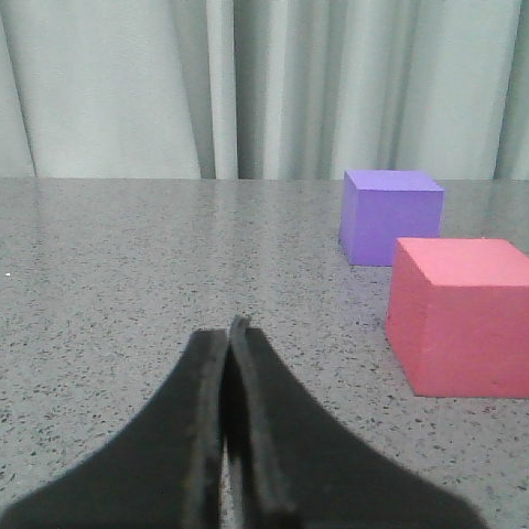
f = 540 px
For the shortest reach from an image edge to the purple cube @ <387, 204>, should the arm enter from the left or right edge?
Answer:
right
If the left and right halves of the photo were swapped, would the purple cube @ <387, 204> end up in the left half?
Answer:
yes
